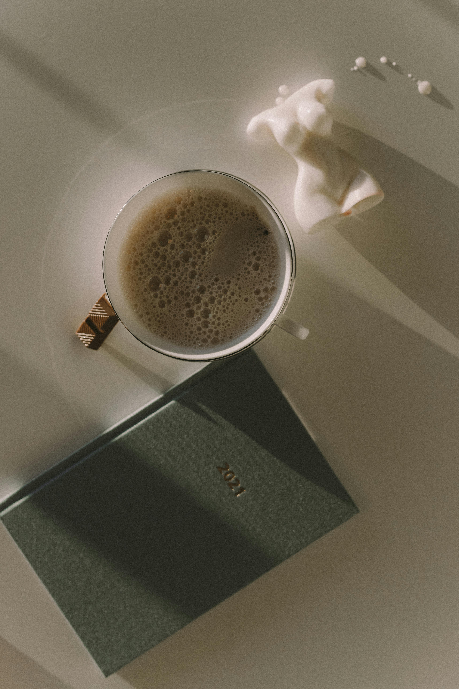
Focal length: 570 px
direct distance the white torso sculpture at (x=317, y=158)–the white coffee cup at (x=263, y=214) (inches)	1.9
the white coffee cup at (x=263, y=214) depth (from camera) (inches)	12.4
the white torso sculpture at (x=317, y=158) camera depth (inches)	12.8
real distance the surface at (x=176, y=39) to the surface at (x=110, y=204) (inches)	4.2
